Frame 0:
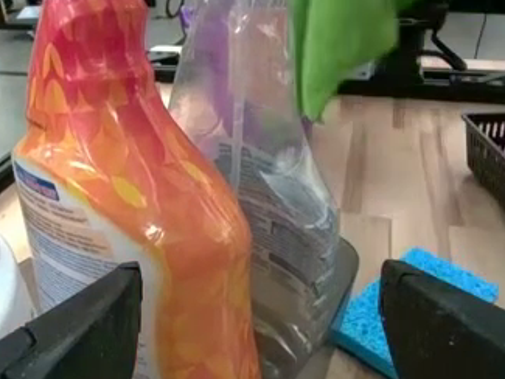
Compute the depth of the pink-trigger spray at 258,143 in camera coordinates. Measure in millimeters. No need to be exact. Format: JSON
{"answer_mm": 221}
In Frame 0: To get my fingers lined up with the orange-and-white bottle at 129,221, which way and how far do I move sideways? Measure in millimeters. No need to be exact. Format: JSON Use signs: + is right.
{"right_mm": -42}
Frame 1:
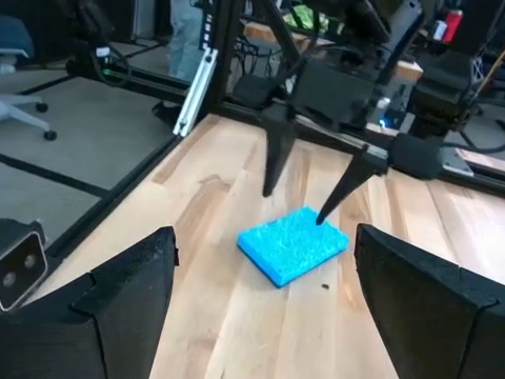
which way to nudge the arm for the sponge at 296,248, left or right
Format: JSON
{"answer": "right"}
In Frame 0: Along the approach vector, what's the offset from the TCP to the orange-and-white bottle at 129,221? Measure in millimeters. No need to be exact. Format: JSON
{"answer_mm": 72}
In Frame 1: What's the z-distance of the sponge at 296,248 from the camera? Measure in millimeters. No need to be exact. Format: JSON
{"answer_mm": 332}
